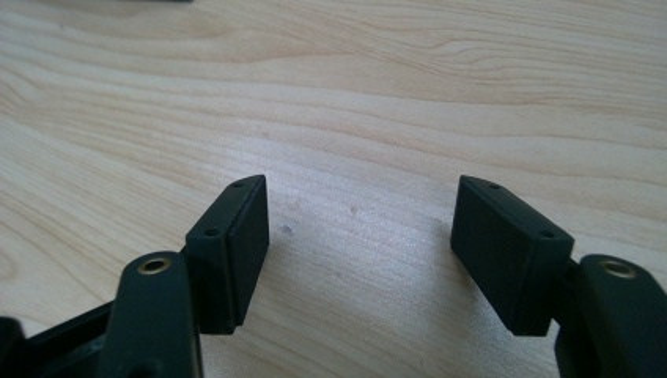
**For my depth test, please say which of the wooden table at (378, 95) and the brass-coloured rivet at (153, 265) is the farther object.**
the wooden table

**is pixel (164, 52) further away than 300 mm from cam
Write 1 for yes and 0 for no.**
0

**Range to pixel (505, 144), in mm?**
125 mm

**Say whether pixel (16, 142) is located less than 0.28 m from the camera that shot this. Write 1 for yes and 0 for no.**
1

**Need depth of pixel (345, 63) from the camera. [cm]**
14.9 cm

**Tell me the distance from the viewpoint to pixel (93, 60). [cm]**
15.8 cm

